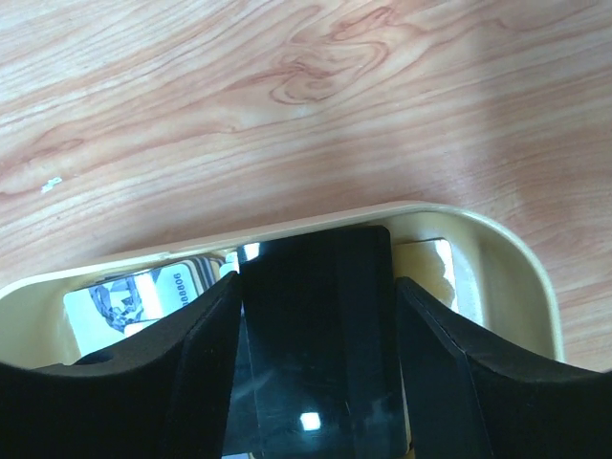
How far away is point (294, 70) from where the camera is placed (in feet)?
0.513

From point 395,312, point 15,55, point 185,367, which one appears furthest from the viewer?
point 15,55

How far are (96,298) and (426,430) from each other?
128 millimetres

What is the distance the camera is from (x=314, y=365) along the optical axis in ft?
0.489

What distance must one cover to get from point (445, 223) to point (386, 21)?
0.254 ft

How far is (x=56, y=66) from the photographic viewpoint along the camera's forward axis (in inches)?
6.61

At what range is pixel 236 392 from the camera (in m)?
0.156

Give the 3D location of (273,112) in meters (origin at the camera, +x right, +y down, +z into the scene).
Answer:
(-0.012, -0.045, 0.159)

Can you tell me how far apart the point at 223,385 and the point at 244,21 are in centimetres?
12.8

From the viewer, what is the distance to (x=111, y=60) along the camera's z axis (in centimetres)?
16.5

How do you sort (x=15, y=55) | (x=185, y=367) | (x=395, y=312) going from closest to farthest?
(x=185, y=367)
(x=395, y=312)
(x=15, y=55)

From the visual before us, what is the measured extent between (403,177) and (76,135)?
0.431ft

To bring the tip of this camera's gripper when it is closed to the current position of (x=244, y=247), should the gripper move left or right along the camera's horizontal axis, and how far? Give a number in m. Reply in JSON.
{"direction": "left", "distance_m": 0.028}

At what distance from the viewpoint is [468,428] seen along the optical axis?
0.235ft

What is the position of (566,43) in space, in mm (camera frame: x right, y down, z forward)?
(94, -67, 143)

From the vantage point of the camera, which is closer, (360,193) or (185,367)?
(185,367)

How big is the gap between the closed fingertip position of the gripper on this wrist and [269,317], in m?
0.023

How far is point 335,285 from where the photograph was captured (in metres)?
0.145

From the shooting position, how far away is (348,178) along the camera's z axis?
15.8cm

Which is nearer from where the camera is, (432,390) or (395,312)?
(432,390)

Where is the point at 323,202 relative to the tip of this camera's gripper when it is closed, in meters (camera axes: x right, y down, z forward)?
(0.000, -0.031, 0.012)

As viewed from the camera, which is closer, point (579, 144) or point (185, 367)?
point (185, 367)

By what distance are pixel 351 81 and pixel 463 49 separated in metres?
0.042

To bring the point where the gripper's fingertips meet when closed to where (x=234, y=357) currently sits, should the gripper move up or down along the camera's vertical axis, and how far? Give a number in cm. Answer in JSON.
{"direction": "down", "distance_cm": 1.8}

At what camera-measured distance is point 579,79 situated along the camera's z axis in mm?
144

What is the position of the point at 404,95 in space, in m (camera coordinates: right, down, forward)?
(0.037, -0.050, 0.152)

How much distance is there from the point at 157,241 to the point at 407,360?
10.9cm
